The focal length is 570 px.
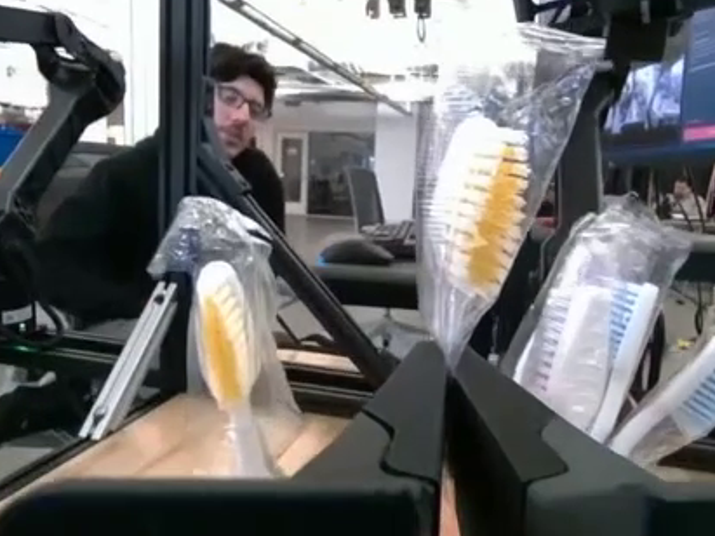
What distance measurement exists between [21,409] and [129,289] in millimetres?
311

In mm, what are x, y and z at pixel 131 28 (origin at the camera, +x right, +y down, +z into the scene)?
(-1541, -1637, 3924)

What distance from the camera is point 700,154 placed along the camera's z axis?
787 mm

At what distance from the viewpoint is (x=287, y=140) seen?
4767mm

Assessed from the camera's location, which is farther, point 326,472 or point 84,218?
point 84,218

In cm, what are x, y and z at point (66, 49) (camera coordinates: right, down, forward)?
(-33.9, -25.6, 67.5)

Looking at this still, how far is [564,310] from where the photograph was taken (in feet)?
0.595

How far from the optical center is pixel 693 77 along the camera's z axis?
2.606 feet

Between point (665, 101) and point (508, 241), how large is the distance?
912mm

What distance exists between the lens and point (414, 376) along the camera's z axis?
0.087 metres

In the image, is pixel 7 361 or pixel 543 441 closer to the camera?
pixel 543 441

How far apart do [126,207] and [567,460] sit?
1.335 metres

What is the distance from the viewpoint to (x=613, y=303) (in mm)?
175

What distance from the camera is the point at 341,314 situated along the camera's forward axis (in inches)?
19.88

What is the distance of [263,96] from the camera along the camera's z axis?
1.265 meters

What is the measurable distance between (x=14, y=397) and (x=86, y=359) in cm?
64.7

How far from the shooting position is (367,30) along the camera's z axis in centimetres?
471.5

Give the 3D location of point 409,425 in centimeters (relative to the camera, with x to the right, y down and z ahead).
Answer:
(0.7, 2.0, 7.1)

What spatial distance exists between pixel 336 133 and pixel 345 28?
0.865 metres

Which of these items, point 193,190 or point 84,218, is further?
point 84,218

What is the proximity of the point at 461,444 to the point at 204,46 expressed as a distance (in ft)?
1.679

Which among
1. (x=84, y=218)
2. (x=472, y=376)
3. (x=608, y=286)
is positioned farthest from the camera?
(x=84, y=218)

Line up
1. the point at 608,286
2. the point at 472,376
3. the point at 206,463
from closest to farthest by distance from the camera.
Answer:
1. the point at 472,376
2. the point at 608,286
3. the point at 206,463
